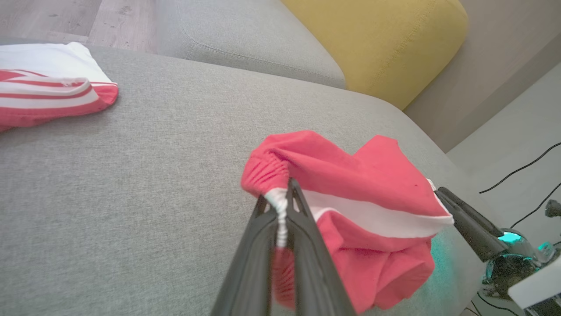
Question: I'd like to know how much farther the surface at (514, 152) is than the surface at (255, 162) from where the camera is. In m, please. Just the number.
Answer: 0.675

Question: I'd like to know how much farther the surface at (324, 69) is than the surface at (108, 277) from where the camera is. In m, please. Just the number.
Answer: 0.542

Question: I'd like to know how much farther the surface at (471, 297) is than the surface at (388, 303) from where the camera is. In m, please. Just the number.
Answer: 0.101

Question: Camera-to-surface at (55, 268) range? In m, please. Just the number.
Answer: 0.127

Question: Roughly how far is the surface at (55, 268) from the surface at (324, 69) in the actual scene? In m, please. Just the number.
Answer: 0.726

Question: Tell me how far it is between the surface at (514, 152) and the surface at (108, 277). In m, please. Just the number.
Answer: 1.202

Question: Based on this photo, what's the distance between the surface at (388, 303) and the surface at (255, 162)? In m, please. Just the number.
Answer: 0.173

